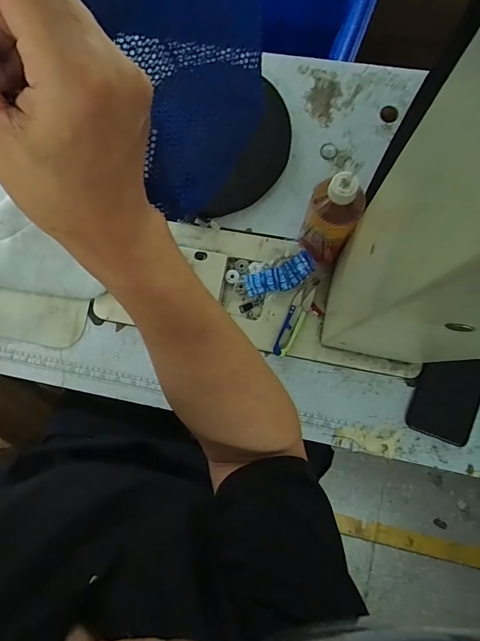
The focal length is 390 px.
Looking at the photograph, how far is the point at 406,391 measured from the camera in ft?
1.707

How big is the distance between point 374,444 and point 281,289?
0.827 feet

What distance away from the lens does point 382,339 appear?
2.192 feet

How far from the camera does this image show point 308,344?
0.570 m

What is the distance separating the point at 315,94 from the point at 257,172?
164 millimetres

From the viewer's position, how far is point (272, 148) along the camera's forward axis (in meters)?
0.599

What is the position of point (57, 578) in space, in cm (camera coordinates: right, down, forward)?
(-11.6, 16.4, 24.7)

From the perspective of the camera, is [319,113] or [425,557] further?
[425,557]

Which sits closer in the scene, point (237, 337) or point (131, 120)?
point (131, 120)

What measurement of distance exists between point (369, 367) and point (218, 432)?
12.55 inches

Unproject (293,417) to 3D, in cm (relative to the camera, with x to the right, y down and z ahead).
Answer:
(4.5, 8.2, 32.8)

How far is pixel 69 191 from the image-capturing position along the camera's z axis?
0.175 metres

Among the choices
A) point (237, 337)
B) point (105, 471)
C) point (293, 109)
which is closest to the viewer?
point (237, 337)

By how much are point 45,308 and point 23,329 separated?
0.049m

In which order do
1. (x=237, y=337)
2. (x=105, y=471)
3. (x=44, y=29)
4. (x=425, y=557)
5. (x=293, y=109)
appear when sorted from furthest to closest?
(x=425, y=557) > (x=293, y=109) > (x=105, y=471) > (x=237, y=337) > (x=44, y=29)

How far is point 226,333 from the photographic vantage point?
10.94 inches

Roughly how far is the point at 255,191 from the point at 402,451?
17.00 inches

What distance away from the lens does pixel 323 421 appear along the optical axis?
554 mm

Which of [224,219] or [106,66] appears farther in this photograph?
[224,219]

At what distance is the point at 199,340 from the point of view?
25.6cm

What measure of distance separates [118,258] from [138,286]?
2.1 centimetres

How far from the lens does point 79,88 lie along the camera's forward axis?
150mm

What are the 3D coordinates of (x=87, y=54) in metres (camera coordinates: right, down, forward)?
(-0.059, -0.103, 0.150)
